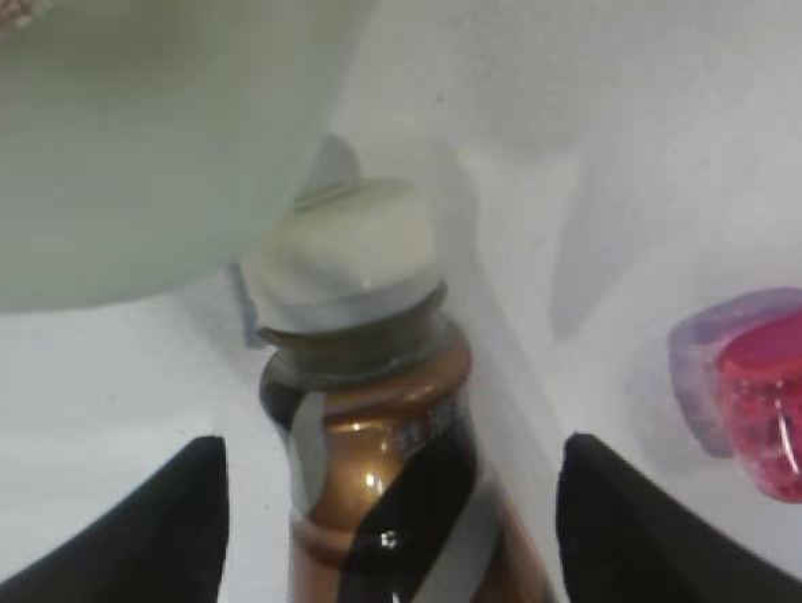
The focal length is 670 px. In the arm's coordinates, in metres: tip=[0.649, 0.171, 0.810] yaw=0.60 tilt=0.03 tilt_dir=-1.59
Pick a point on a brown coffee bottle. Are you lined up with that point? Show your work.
Brown coffee bottle: pixel (414, 562)
Where the gripper would land: (395, 484)
Error right in the image ≈ 0.004 m
Error up in the image ≈ -0.005 m
Image right, in the arm's axes = (cos(yaw), sin(yaw)) = (cos(0.60), sin(0.60)) = (0.825, 0.565)
Image up, in the arm's axes = (-sin(yaw), cos(yaw)) = (-0.565, 0.825)
Move = error right × image right + error up × image up = 0.004 × (0.825, 0.565) + (-0.005) × (-0.565, 0.825) = (0.006, -0.002) m
New position = tip + move = (0.649, 0.171) + (0.006, -0.002) = (0.655, 0.169) m
Length of the move = √(0.006² + (-0.002)²) = 0.006 m
Lined up (within 0.02 m)? 0.006 < 0.02, so yes
